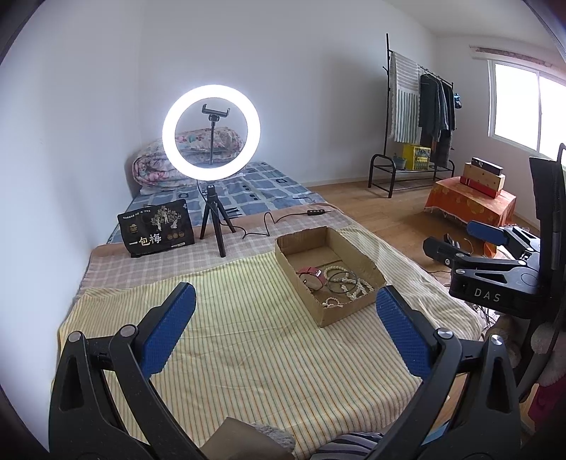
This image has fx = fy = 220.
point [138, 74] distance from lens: 112cm
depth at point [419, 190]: 214cm
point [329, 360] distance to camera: 32cm
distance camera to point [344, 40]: 155cm
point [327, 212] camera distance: 84cm
